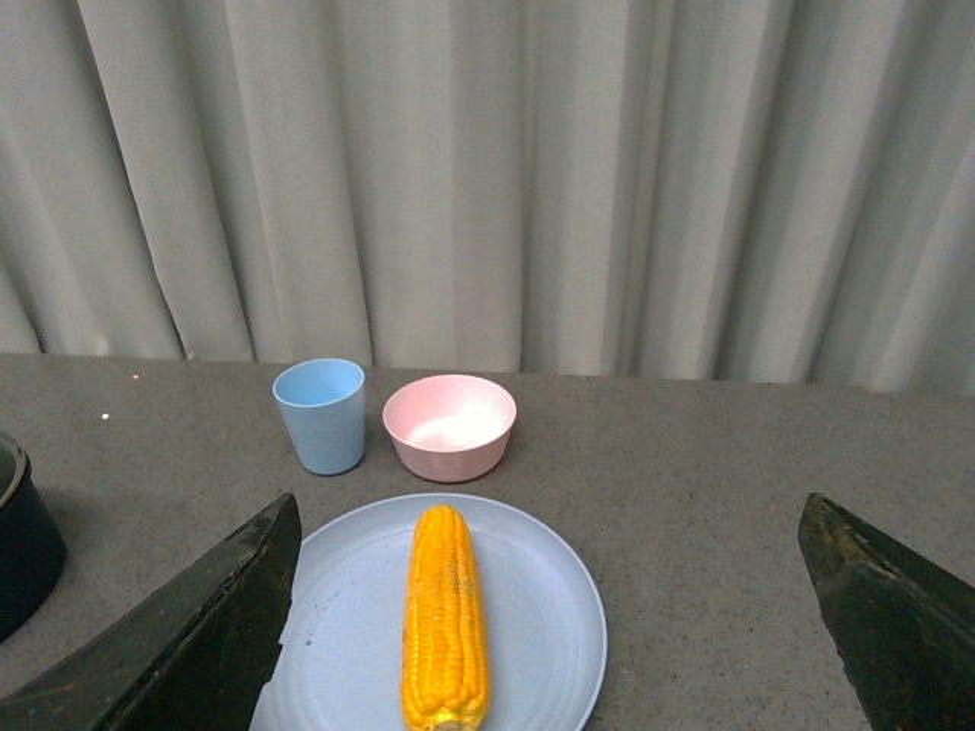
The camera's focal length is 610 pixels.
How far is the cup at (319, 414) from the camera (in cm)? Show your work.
True size ≈ 10.5 cm
Edge pixels: (319, 360), (319, 474)
Size in pixels = 474 − 360 = 114 px
Depth = focal length × true size / size in pixels = 610 × 10.5 / 114 = 56.2 cm
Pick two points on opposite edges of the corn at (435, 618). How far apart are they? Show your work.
True size ≈ 4.6 cm
Edge pixels: (405, 618), (483, 618)
Size in pixels = 483 − 405 = 78 px
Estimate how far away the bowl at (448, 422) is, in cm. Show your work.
True size ≈ 11.4 cm
Edge pixels: (387, 428), (511, 428)
Size in pixels = 511 − 387 = 124 px
Depth = focal length × true size / size in pixels = 610 × 11.4 / 124 = 56.1 cm
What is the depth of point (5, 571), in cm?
39.6
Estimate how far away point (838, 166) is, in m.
0.56
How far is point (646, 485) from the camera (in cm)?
53.2
